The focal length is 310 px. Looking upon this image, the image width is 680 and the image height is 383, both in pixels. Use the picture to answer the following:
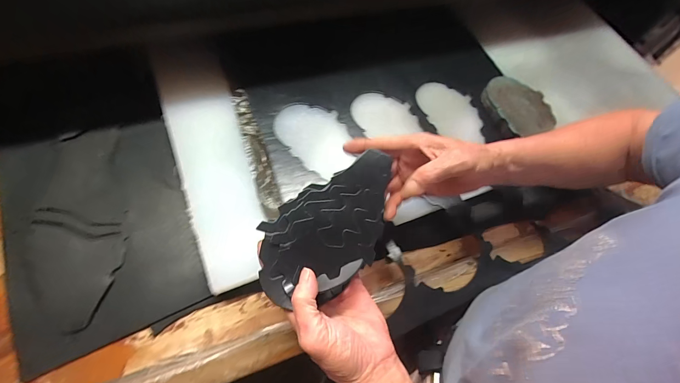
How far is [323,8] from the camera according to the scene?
44.8 cm

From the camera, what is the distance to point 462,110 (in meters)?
0.525

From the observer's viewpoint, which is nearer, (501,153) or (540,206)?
(501,153)

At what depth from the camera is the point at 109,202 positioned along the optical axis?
39.8 cm

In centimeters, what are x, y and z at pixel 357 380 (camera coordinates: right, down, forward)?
(1.5, 15.9, 26.1)

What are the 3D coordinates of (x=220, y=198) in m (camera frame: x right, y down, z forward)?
(-0.153, 0.010, 0.399)

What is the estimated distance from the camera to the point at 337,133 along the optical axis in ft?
1.535

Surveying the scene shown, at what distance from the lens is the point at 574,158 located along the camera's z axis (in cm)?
36.7

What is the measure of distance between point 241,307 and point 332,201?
0.176m

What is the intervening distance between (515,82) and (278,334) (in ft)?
1.785

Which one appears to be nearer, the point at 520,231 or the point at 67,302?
the point at 67,302

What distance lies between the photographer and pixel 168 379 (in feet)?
1.032

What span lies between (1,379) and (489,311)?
1.664 ft

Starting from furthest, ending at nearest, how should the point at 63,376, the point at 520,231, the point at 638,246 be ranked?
the point at 520,231 → the point at 63,376 → the point at 638,246

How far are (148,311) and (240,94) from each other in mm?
315

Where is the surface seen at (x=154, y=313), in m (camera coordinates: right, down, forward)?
(-0.212, 0.139, 0.355)

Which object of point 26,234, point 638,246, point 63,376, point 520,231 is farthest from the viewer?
point 520,231

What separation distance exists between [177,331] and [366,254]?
0.233 m

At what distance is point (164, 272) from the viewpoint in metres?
0.372

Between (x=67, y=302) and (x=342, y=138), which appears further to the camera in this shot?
(x=342, y=138)

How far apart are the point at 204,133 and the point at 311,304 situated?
29.4cm

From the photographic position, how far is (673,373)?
14.7 cm

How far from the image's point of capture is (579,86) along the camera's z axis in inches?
24.92
